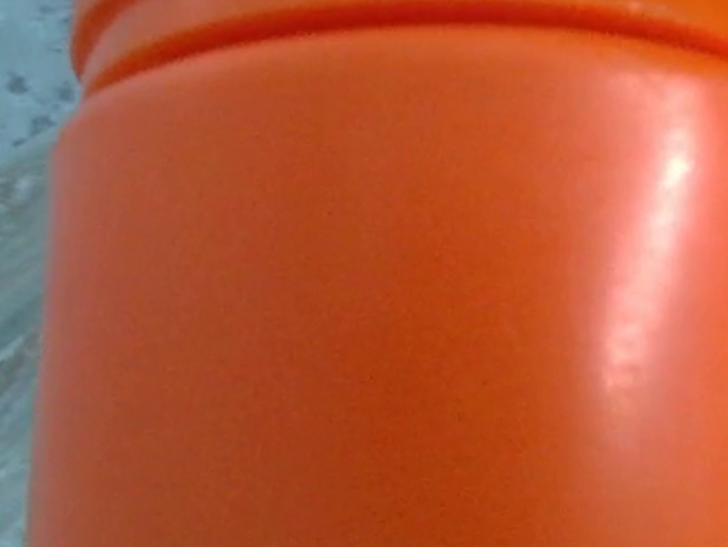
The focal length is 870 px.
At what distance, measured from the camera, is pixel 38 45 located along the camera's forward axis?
0.483 meters

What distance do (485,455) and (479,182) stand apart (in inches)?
0.57

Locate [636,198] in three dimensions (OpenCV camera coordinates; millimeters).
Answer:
(15, -4, 46)

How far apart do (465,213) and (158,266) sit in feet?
0.060

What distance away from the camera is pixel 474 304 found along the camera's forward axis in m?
0.046

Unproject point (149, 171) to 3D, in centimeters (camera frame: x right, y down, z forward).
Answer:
(-1.3, -0.6, 5.3)

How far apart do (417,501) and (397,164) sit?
0.058ft

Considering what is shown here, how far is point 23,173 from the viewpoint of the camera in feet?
1.489

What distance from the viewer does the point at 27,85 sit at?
1.601ft

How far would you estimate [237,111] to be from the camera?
50 mm

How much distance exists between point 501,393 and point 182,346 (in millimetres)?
18

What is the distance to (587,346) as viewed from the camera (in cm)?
4.6

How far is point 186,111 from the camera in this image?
51 millimetres

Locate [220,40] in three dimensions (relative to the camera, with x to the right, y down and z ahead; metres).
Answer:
(-0.009, -0.014, 0.053)

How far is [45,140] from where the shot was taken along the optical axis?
472 mm

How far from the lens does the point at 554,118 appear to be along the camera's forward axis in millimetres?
46

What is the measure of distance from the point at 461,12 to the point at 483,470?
25 mm
